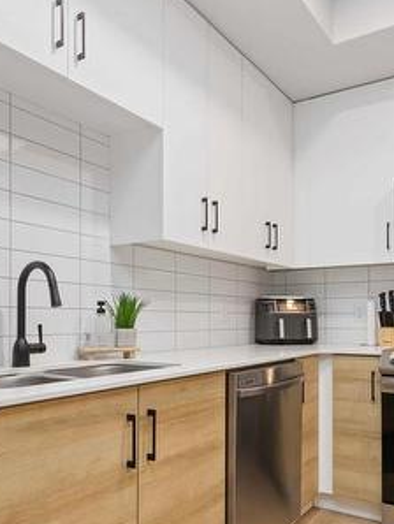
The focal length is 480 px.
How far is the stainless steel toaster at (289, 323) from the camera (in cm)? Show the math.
Edges: (253, 320), (317, 320)
Actual size ~ 38.3 cm
Size in pixels = 317 - 253 = 64 px
Distance = focal length * actual size / size in pixels = 480 * 38.3 / 64 = 287.2 cm
